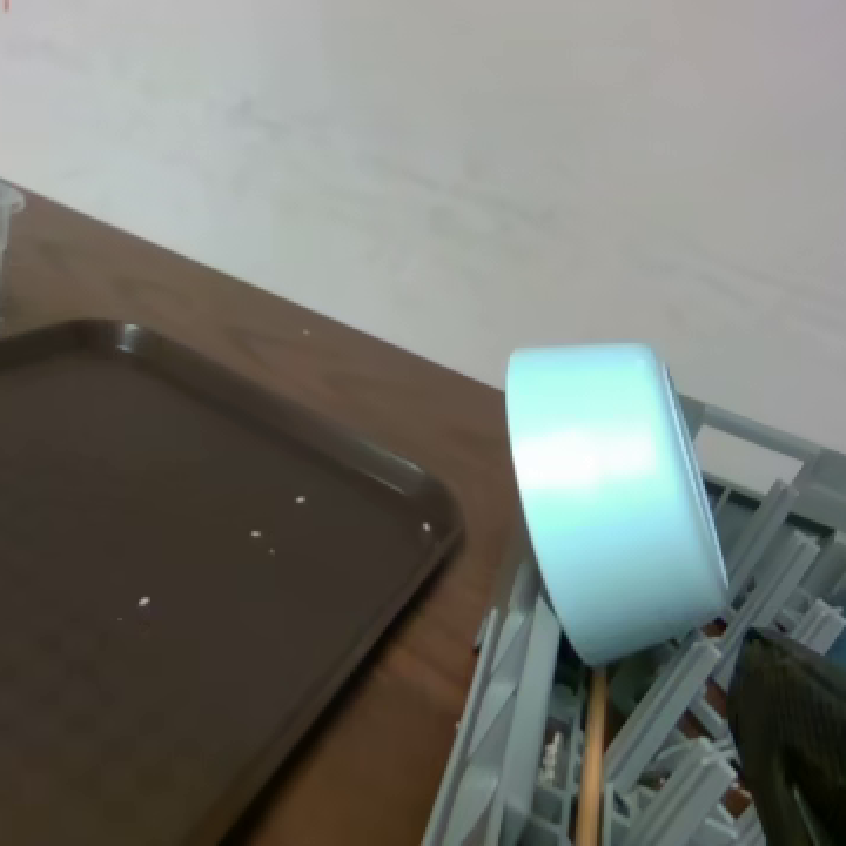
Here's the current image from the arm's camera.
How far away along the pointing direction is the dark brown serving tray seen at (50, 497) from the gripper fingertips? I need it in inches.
10.0 in.
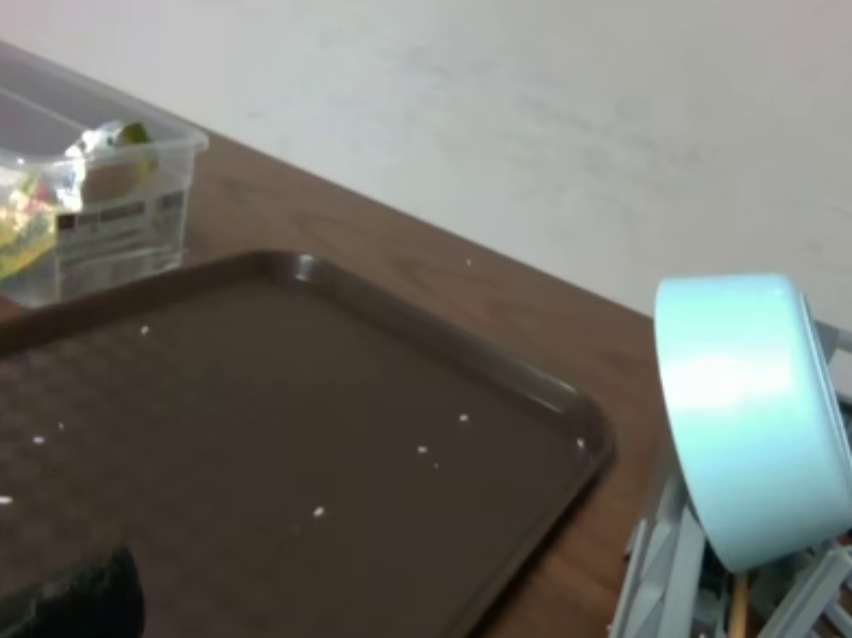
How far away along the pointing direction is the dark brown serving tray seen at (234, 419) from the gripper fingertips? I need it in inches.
9.9 in.
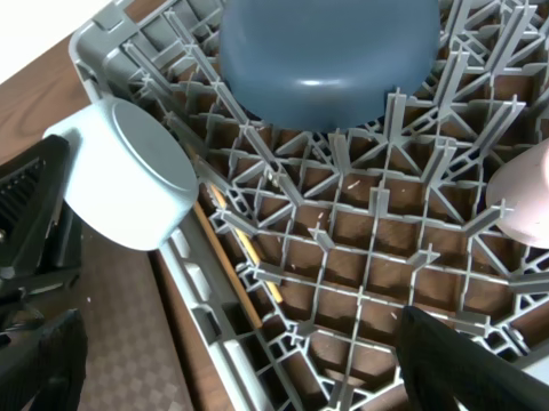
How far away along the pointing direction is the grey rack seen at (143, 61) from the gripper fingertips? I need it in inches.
13.8 in.
